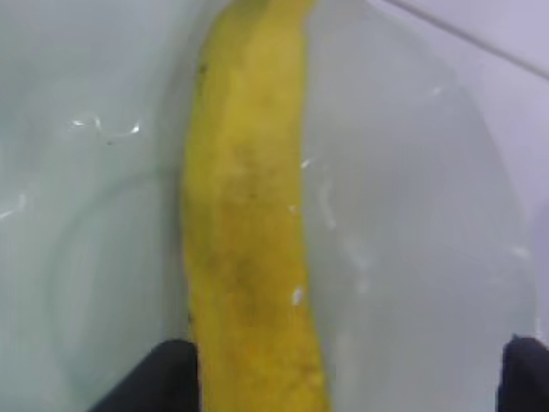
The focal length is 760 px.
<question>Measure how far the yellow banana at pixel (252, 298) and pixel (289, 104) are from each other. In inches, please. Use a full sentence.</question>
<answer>The distance separating the yellow banana at pixel (252, 298) and pixel (289, 104) is roughly 2.5 inches.</answer>
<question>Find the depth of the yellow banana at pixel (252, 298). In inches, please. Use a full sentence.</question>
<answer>The camera is separated from the yellow banana at pixel (252, 298) by 9.7 inches.</answer>
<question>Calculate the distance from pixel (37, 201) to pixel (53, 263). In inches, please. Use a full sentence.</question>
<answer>As the crow flies, pixel (37, 201) to pixel (53, 263) is 0.8 inches.</answer>
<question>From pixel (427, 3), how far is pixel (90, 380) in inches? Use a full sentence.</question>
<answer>The distance separating pixel (427, 3) and pixel (90, 380) is roughly 8.0 inches.</answer>
